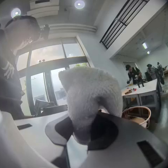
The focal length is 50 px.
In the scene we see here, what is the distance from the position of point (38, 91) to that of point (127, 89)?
2725 millimetres

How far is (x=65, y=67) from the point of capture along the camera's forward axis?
2000mm

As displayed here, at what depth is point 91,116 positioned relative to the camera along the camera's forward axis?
7.3 cm

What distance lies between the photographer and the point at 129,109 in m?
0.942

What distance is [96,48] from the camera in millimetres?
2416

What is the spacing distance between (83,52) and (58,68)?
4.798 feet

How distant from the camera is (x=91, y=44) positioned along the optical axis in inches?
95.68

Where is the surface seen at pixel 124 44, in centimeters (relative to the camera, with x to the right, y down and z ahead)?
(169.9, -162.4, 159.3)

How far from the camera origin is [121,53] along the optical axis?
8.776ft

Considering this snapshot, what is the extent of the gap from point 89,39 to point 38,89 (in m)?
3.549

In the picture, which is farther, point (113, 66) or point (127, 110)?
point (113, 66)

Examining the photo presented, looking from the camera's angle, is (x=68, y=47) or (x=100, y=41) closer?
(x=68, y=47)

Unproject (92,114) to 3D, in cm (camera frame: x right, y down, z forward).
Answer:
(1.3, 4.5, 7.2)

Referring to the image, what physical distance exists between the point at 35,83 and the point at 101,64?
109.27 inches

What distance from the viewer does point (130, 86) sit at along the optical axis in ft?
5.304

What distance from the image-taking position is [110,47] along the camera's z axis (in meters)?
2.174

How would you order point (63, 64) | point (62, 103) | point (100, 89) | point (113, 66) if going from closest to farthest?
point (100, 89)
point (62, 103)
point (63, 64)
point (113, 66)

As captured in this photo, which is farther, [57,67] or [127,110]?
[57,67]

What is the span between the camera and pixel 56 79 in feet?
5.897

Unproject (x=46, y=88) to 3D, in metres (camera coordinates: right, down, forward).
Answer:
(-1.268, 0.147, 1.591)

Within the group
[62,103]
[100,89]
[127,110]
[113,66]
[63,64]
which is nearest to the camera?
[100,89]

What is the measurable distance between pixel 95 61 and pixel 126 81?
200.2 cm

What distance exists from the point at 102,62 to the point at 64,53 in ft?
5.831
